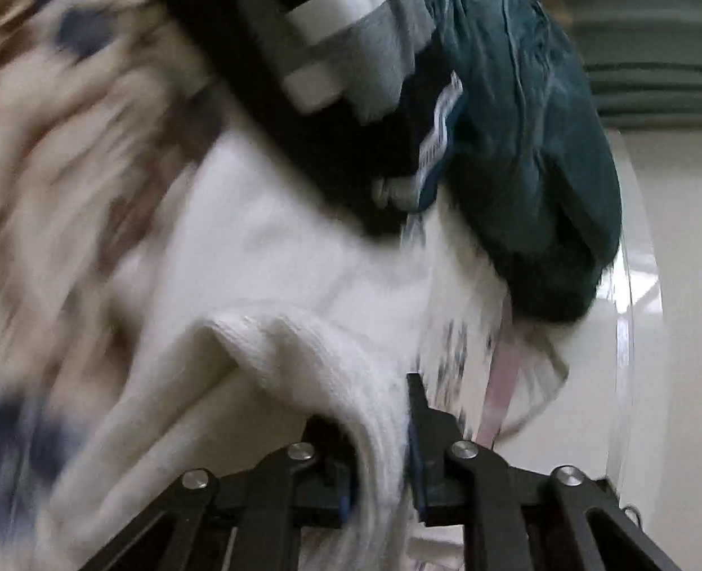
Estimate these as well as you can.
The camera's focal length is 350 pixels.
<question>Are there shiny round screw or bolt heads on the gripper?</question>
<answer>Yes, there are shiny round metal heads on the gripper's black parts.</answer>
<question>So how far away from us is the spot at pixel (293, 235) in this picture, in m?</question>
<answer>Roughly 0.264 m from the viewpoint.</answer>
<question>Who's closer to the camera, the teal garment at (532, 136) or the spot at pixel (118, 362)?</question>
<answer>Pretty sure it's the spot at pixel (118, 362).</answer>
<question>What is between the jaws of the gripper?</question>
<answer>A fold of white knit fabric</answer>
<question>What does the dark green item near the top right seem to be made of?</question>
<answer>It seems to be made of fabric.</answer>
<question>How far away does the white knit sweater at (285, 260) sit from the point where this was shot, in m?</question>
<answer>The depth is 0.254 m.</answer>
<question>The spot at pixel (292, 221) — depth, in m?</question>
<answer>Close to 0.264 m.</answer>
